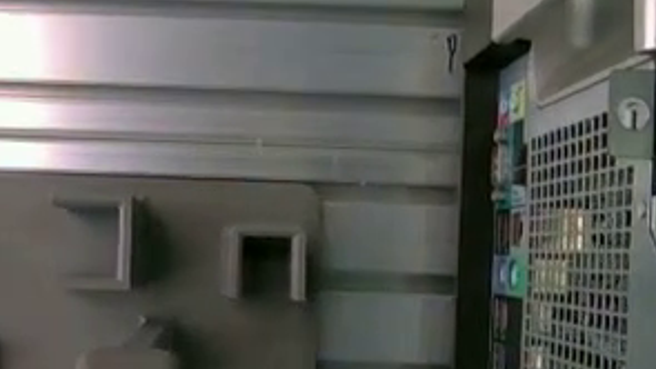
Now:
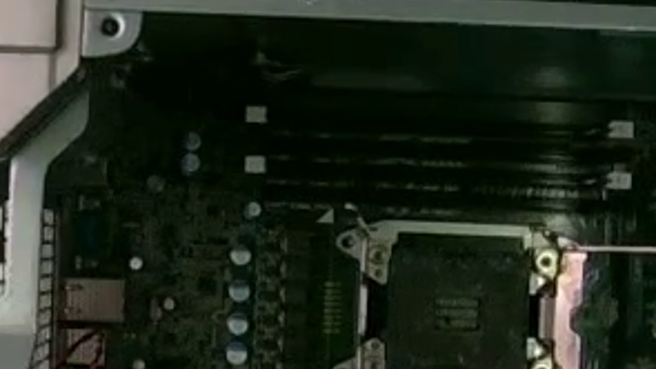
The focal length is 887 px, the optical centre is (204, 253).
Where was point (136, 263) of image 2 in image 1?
hidden
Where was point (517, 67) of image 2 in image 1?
out of view
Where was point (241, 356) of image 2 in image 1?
out of view
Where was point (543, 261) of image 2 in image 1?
out of view
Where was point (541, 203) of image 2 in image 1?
out of view
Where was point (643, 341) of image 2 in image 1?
out of view
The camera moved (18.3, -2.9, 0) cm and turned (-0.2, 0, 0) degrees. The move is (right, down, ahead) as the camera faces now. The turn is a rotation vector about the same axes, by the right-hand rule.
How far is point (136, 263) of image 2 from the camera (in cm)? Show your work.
Same point in image 1: hidden, so can't triangulate
Estimated depth ≈ 36.6 cm
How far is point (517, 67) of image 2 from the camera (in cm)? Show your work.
Same point in image 1: out of view, so can't triangulate
Estimated depth ≈ 29.5 cm
